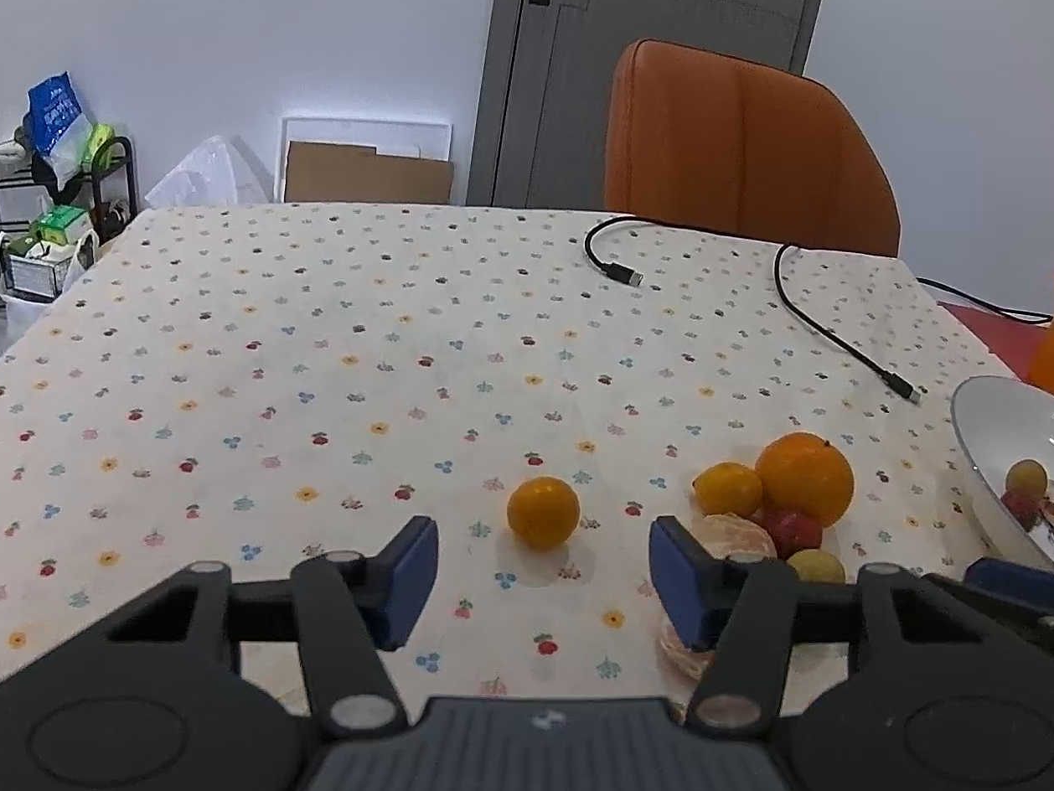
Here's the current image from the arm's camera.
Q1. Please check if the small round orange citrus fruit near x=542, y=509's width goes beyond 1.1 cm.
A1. Yes.

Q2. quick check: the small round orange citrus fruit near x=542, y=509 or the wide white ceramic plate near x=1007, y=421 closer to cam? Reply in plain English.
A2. Going with the small round orange citrus fruit.

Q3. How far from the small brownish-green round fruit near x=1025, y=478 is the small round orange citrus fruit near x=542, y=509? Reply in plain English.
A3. About 26.4 cm apart.

